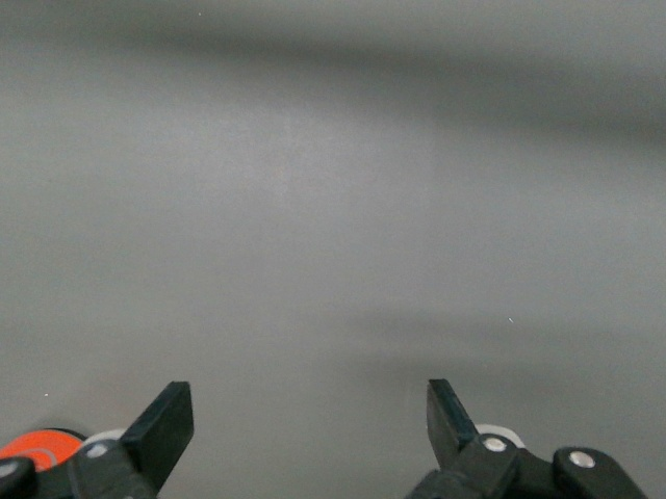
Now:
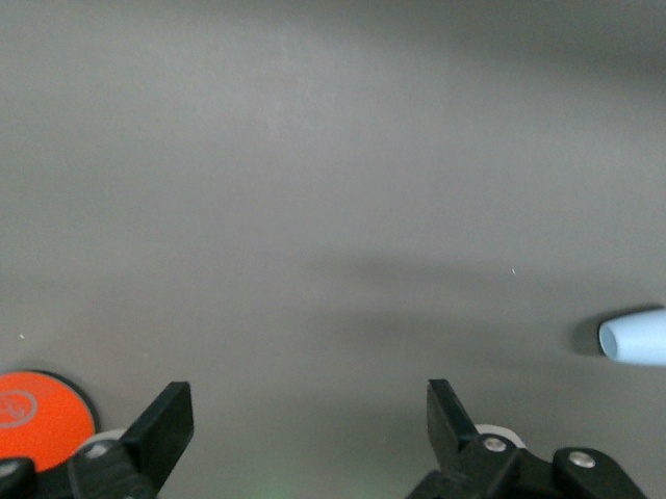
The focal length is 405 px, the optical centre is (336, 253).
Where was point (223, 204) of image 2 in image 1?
[235, 264]
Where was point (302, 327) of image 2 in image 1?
[310, 380]
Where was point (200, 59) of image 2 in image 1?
[215, 140]
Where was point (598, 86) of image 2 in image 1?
[571, 147]
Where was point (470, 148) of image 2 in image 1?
[459, 206]
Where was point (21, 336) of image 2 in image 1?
[46, 394]
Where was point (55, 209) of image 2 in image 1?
[84, 274]
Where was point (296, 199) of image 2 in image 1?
[301, 258]
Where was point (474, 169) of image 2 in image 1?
[464, 225]
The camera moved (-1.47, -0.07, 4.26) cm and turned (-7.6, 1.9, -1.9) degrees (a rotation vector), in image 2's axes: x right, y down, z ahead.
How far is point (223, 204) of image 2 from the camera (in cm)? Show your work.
Match in image 1: (235, 264)
Lens distortion: small
Without the rotation = (235, 264) rotated by (7.6, -1.9, 1.9) degrees = (221, 206)
Parallax in x = 221 - 223 = -2 px, too small to triangulate
Estimated depth ≈ 54.9 cm
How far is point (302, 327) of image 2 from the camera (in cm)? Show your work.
Match in image 1: (310, 380)
Lens distortion: small
Without the rotation = (310, 380) rotated by (7.6, -1.9, 1.9) degrees = (294, 322)
Parallax in x = 294 - 302 = -8 px, too small to triangulate
Estimated depth ≈ 58.8 cm
